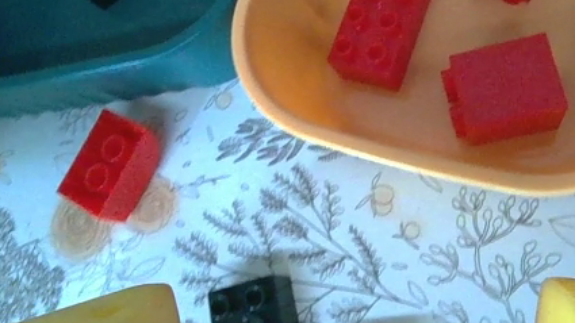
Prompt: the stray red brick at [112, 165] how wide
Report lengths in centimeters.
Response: 3.7 cm

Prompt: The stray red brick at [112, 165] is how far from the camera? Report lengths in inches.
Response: 10.2 in

